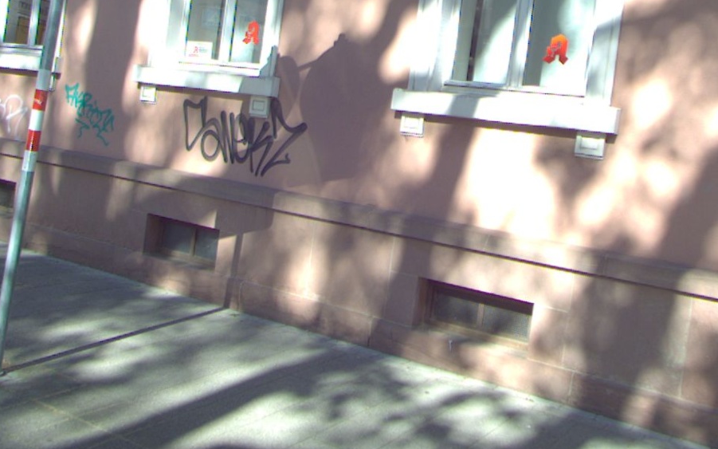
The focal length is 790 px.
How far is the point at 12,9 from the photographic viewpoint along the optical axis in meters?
7.91

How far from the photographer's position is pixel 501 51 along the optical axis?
17.8 ft

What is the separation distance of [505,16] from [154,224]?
3.16 meters

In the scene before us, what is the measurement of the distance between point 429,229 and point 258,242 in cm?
142

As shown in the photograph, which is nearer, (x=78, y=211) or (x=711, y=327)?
(x=711, y=327)

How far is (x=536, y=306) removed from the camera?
4.59m

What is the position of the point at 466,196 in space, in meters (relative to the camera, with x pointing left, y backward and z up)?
(-0.68, -4.88, 0.17)

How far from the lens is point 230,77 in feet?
19.2

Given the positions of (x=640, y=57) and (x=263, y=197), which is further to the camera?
(x=263, y=197)

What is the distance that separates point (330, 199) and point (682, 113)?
238 cm

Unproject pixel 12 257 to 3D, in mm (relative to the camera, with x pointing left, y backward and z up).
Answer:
(2896, -6773, -254)

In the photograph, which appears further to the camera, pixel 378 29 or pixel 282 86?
pixel 282 86

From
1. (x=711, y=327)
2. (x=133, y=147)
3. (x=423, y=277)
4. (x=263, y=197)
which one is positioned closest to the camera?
(x=711, y=327)

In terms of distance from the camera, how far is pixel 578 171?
4482mm

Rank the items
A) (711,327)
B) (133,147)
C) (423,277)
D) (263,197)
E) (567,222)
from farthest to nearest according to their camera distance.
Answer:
(133,147) → (263,197) → (423,277) → (567,222) → (711,327)

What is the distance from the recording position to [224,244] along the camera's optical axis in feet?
19.3

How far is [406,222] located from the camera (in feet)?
16.4

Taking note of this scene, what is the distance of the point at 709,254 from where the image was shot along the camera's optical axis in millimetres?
4118

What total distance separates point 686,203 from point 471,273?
4.28 feet

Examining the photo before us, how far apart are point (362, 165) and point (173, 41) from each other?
7.13 feet

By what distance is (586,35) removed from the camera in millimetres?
5085

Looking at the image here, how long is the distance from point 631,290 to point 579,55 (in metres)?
1.65

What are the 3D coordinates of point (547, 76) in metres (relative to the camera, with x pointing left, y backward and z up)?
(-1.28, -5.23, 0.97)
